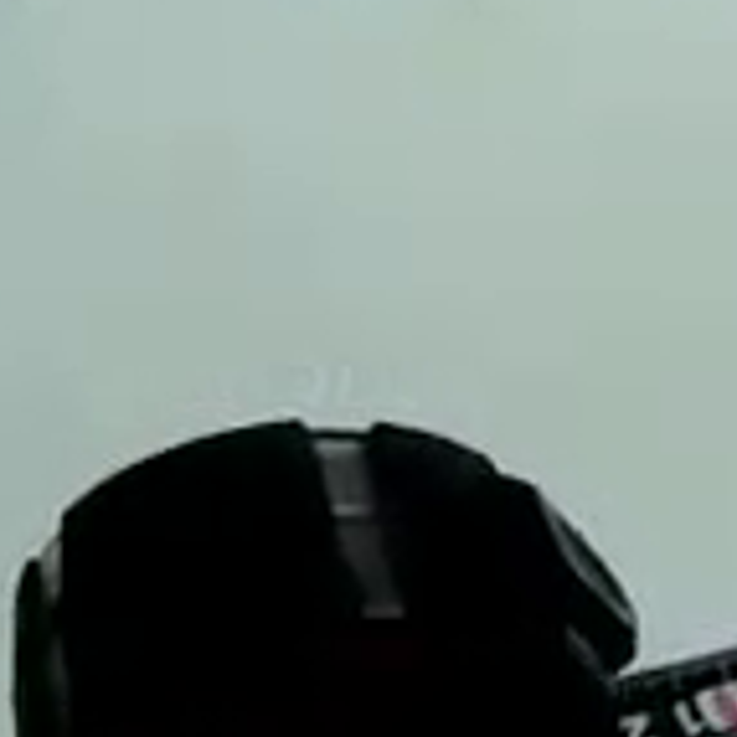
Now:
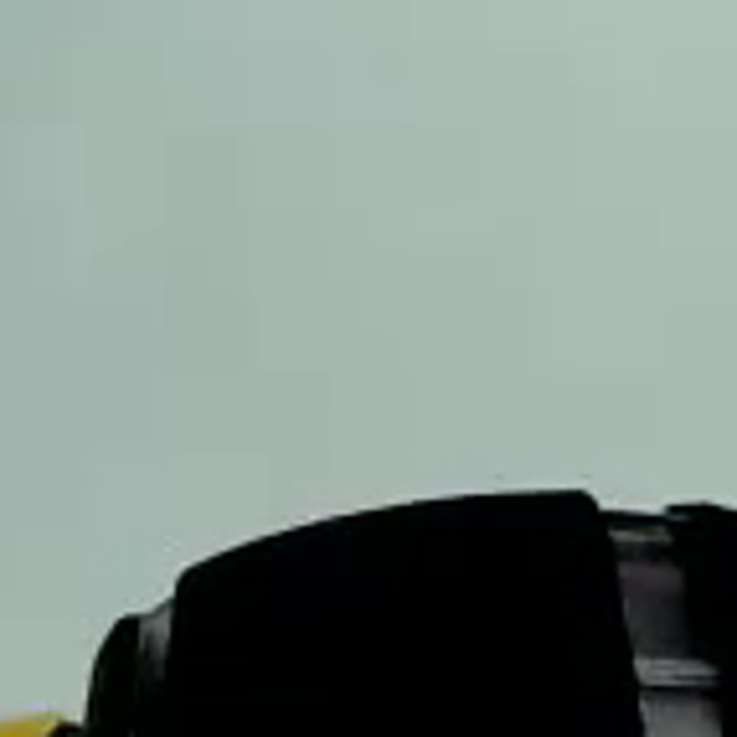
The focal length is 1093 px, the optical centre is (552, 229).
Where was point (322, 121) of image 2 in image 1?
[139, 245]
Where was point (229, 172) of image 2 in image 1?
[70, 295]
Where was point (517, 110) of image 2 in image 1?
[296, 216]
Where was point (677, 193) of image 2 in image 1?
[431, 263]
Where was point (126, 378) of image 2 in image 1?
[10, 461]
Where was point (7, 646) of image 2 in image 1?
out of view
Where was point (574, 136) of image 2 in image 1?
[344, 230]
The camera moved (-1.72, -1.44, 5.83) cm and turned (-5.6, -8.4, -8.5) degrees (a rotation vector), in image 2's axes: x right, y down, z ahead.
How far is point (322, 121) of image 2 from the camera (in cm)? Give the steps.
Match in image 1: (139, 245)
Lens distortion: too large to triangulate
Depth ≈ 26.4 cm
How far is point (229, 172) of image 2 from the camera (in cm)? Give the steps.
Match in image 1: (70, 295)
Lens distortion: too large to triangulate
Depth ≈ 24.7 cm
